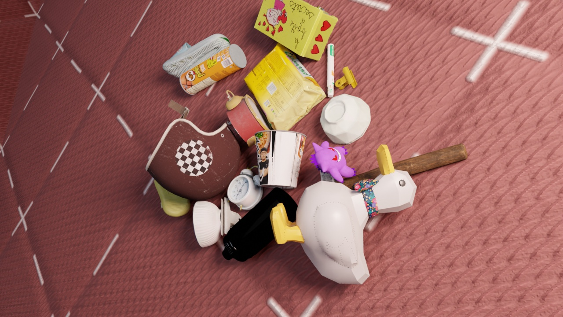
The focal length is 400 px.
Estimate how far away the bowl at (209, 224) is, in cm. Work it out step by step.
Opposite edges: (205, 200), (205, 247)
Real span ≈ 11.8 cm
Span in the image = 247 - 200 = 47 px
Distance = focal length × real span / span in the image = 400 × 11.8 / 47 = 100.4 cm
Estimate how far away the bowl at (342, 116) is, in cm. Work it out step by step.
Opposite edges: (320, 119), (370, 119)
Real span ≈ 11.4 cm
Span in the image = 370 - 320 = 50 px
Distance = focal length × real span / span in the image = 400 × 11.4 / 50 = 91.2 cm
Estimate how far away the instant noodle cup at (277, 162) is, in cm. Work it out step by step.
Opposite edges: (281, 130), (281, 188)
Real span ≈ 13.6 cm
Span in the image = 188 - 130 = 58 px
Distance = focal length × real span / span in the image = 400 × 13.6 / 58 = 93.8 cm
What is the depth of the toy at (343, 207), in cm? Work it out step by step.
Opposite edges: (279, 243), (406, 171)
Real span ≈ 26.9 cm
Span in the image = √((406 - 279)² + (243 - 171)²) = 146 px
Distance = focal length × real span / span in the image = 400 × 26.9 / 146 = 73.7 cm
